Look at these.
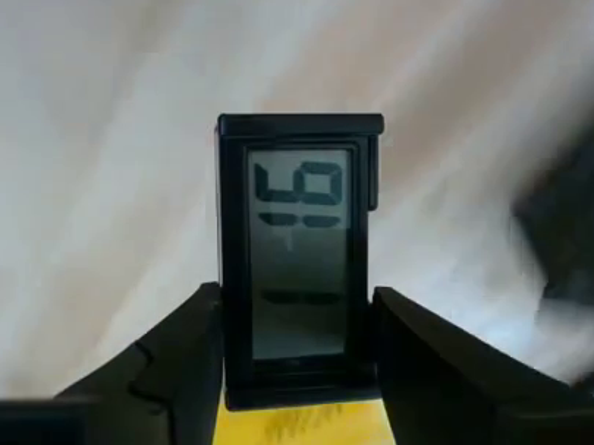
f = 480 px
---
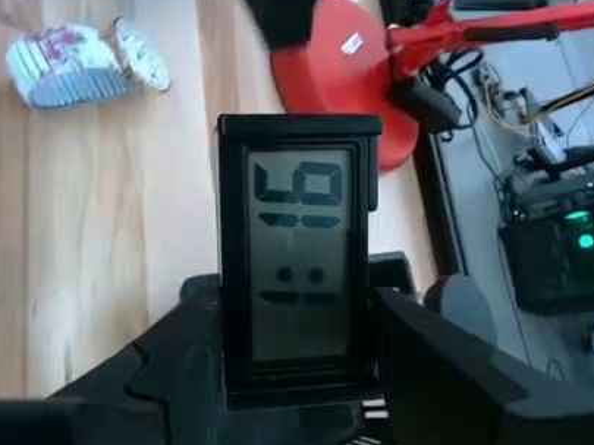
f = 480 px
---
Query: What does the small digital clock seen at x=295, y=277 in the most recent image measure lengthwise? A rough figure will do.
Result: About 60 mm, I think.
